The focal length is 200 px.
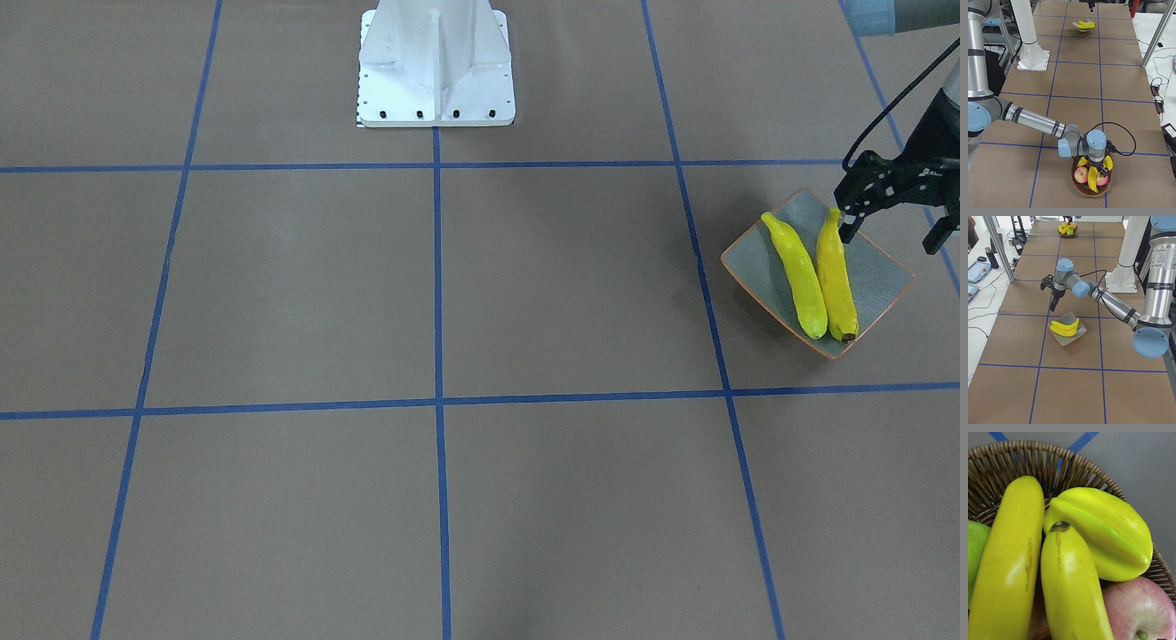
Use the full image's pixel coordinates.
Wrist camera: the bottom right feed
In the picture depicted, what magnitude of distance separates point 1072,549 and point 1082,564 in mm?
12

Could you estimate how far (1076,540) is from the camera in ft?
0.473

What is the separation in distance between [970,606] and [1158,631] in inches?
5.66

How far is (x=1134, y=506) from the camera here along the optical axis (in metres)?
0.235

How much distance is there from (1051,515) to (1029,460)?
6.5 centimetres

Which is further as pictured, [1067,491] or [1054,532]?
[1067,491]

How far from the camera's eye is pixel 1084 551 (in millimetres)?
143

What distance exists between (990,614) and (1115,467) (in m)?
0.193

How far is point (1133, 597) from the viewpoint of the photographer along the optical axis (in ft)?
0.536

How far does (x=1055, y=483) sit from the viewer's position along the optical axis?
0.211 metres

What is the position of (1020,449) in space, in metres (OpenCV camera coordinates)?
(-0.047, -0.080, 0.186)

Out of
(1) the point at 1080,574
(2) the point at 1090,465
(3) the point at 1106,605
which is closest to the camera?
(1) the point at 1080,574

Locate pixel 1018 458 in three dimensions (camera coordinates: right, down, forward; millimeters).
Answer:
(-50, -73, 191)

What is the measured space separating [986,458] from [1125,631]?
0.191m

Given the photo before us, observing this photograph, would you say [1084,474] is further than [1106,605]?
Yes

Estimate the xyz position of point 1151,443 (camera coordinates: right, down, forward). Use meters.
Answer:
(0.096, -0.111, 0.233)

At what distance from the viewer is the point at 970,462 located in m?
0.183

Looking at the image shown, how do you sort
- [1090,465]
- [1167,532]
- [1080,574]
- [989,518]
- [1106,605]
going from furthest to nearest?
[1167,532]
[989,518]
[1090,465]
[1106,605]
[1080,574]

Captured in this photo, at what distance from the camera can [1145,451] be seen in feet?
0.763

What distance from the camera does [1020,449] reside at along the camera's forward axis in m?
0.187

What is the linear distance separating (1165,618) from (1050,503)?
13.7 centimetres

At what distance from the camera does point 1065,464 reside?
7.60 inches

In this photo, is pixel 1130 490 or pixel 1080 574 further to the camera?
pixel 1130 490
